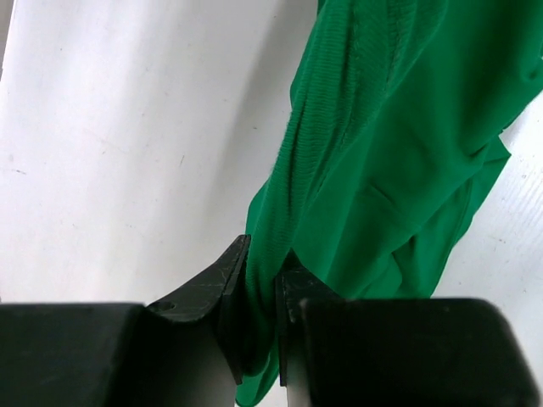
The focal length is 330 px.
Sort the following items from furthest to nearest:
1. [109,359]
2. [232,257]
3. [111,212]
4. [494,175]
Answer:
1. [111,212]
2. [494,175]
3. [232,257]
4. [109,359]

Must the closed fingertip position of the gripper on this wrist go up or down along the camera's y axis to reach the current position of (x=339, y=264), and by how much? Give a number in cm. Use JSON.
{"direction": "down", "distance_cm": 2.9}

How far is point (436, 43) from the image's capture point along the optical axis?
22.4 cm

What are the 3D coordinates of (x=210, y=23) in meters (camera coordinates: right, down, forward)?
(-0.059, -0.173, 0.307)

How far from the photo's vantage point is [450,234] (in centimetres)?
25.1

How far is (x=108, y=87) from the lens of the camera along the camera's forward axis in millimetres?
350

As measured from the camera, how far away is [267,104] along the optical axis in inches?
11.68

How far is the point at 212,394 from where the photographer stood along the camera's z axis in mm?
73

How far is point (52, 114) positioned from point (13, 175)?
0.328 ft

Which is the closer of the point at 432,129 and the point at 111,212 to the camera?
the point at 432,129

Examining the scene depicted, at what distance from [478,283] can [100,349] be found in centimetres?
28.9

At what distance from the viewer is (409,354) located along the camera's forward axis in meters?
0.030

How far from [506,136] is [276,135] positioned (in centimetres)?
17.9

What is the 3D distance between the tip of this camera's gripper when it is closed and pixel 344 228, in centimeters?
12.9

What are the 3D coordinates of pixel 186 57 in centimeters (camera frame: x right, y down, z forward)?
(-8.5, -14.6, 31.8)

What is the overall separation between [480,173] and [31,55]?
47.8cm

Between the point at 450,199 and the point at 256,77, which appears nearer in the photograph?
the point at 450,199

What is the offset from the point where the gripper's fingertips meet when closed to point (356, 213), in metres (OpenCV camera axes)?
(0.071, -0.012, 0.111)

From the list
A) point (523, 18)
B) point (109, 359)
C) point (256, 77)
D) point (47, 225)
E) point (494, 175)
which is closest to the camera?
point (109, 359)

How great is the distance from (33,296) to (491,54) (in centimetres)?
53.4

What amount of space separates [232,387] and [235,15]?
0.307m

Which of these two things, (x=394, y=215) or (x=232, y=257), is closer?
(x=232, y=257)

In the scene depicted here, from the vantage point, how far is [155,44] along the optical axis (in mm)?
327

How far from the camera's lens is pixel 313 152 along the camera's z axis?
10.4 centimetres

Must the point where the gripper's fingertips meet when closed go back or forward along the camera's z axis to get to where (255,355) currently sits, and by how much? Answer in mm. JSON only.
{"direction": "back", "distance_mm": 39}

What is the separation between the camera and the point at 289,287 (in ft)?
0.285

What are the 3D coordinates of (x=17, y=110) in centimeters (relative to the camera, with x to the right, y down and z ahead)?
(-30.8, -11.7, 39.4)
